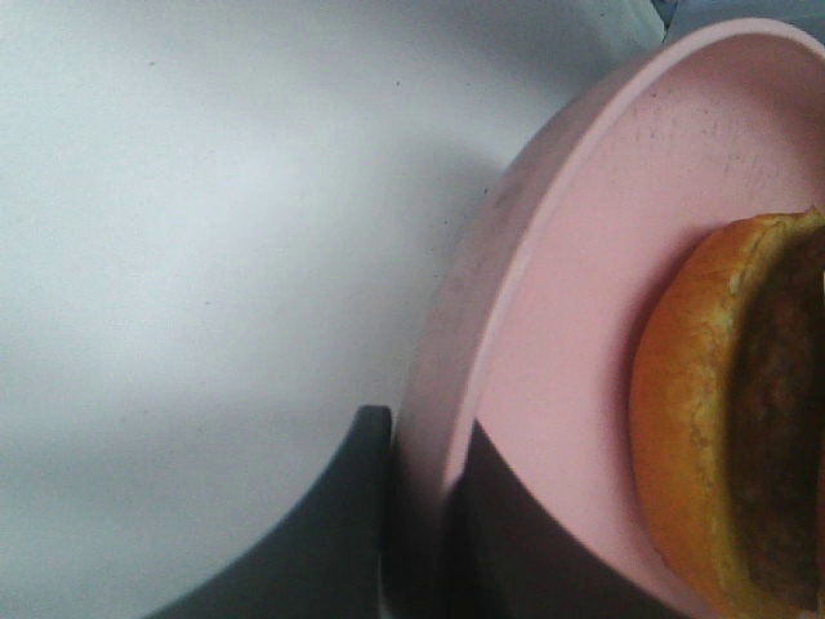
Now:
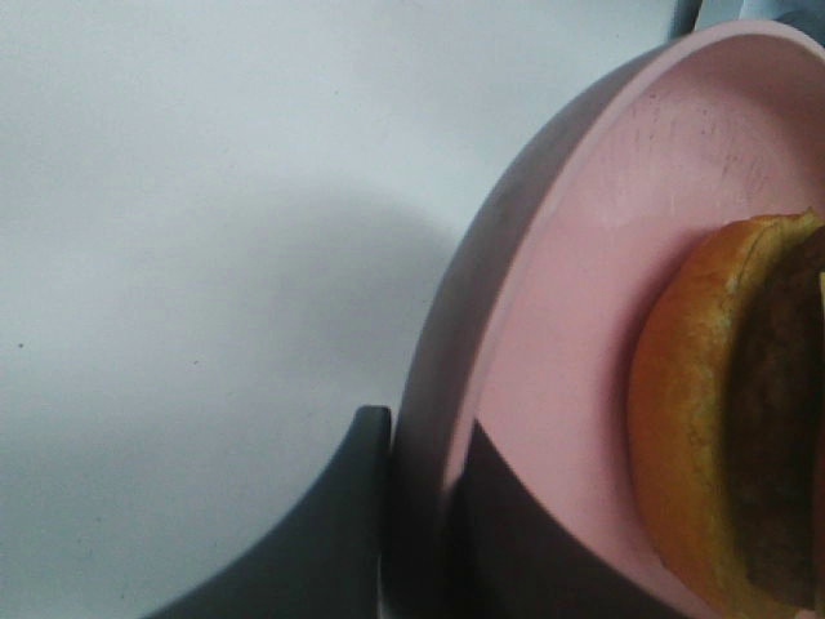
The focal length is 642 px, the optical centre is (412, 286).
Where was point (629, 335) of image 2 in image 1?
moved
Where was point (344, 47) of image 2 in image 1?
out of view
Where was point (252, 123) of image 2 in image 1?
out of view
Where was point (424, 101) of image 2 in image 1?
[30, 377]
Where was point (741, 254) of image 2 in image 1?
moved
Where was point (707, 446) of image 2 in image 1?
moved
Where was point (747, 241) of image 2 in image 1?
moved
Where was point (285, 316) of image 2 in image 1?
out of view
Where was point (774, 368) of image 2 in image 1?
moved
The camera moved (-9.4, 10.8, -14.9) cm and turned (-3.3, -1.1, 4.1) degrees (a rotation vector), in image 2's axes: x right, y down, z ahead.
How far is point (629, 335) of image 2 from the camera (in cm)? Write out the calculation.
Match in image 1: it moved, so can't triangulate
Depth by eye ≈ 15.7 cm
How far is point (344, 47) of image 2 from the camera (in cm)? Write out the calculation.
Match in image 1: out of view, so can't triangulate
Depth by eye ≈ 28.1 cm
